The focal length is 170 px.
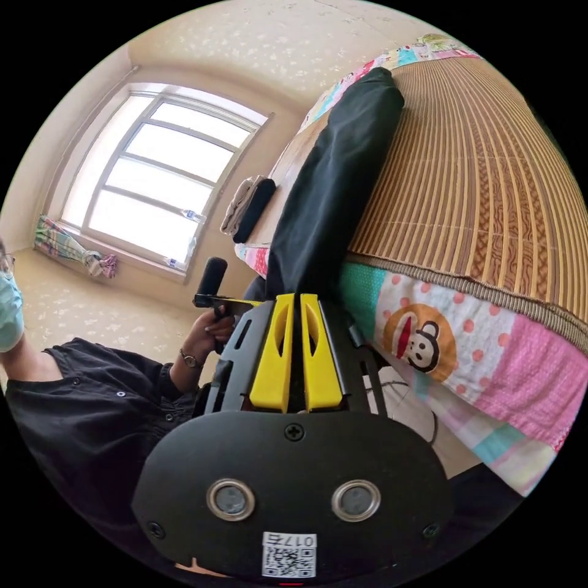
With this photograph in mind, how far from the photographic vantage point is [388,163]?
20.2cm

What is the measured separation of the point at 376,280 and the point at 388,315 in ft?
0.133

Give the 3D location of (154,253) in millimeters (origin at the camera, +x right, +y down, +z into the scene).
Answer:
(-1568, -528, 1545)

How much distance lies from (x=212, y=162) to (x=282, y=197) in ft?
5.720

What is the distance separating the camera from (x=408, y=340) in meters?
0.151

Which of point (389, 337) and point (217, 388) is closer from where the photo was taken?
point (217, 388)

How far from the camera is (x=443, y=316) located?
4.53 inches

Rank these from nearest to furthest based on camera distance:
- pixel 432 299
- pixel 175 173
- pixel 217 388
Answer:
pixel 217 388, pixel 432 299, pixel 175 173

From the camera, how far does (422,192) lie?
148 millimetres

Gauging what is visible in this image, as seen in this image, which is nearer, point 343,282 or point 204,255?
point 343,282

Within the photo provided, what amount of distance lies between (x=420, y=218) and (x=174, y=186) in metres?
2.320

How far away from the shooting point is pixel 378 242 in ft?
0.616

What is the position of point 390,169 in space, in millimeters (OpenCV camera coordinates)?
(156, -206, 196)

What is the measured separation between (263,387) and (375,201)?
26.6 cm

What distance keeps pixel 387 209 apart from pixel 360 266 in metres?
0.089

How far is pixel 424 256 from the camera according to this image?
0.451 ft

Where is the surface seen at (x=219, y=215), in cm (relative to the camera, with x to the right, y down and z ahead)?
(-77.0, -90.8, 161.6)

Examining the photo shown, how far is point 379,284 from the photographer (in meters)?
0.178

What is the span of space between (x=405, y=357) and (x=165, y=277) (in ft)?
6.982

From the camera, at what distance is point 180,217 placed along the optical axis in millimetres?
1577

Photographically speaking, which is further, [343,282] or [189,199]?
[189,199]

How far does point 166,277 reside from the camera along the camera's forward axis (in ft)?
5.258

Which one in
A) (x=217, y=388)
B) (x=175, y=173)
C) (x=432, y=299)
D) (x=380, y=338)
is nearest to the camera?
(x=217, y=388)
